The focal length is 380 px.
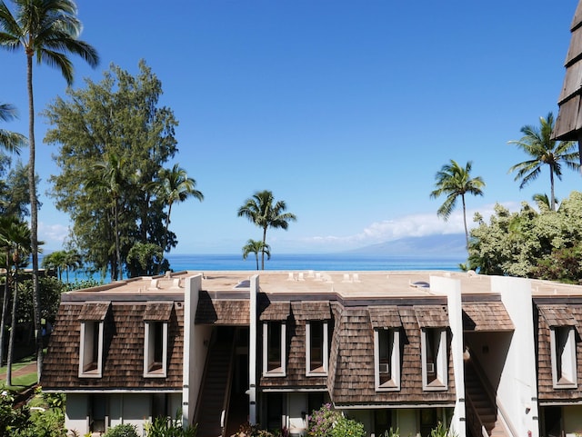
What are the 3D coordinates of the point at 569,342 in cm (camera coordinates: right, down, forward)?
(986, 441, 1351)

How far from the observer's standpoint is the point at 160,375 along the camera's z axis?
1400cm

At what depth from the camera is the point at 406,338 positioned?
44.7ft

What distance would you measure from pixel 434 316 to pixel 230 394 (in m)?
9.78

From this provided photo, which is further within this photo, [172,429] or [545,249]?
[545,249]

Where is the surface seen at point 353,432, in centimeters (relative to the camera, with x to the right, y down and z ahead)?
(206, 707, 1263)

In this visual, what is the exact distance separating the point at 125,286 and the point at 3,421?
31.7 feet

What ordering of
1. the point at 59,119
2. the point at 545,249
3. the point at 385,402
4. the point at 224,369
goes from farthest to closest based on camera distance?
the point at 59,119 > the point at 545,249 > the point at 224,369 > the point at 385,402

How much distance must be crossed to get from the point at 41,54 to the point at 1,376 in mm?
18480

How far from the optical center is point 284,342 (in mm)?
14414

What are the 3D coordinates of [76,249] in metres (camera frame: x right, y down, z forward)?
(-22.71, 3.28, 40.50)

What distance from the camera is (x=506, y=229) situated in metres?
30.2

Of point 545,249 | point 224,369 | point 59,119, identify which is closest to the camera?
point 224,369

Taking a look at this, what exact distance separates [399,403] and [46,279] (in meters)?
28.7

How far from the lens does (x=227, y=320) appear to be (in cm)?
1495

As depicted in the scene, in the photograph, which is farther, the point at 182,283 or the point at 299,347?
the point at 182,283

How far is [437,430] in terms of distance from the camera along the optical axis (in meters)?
13.4

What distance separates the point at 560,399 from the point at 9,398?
17022 millimetres

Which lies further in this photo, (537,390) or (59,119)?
(59,119)

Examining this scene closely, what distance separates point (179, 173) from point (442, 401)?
103ft

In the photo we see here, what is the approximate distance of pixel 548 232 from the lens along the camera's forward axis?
2475 cm

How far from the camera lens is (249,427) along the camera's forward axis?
14.0 meters

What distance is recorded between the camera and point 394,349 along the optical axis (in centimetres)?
1338
